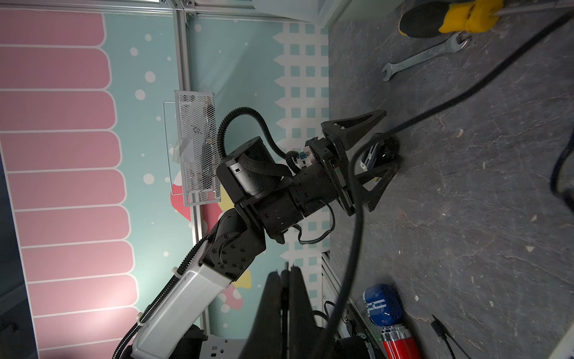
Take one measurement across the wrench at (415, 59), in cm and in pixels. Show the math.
True size ≈ 10.7 cm
Opposite edges: (386, 73), (457, 41)
Apparent size = √((457 − 386)² + (73 − 41)²) = 78 px
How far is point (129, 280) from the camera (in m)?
0.653
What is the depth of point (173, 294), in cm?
27.8
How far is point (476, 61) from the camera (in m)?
0.200
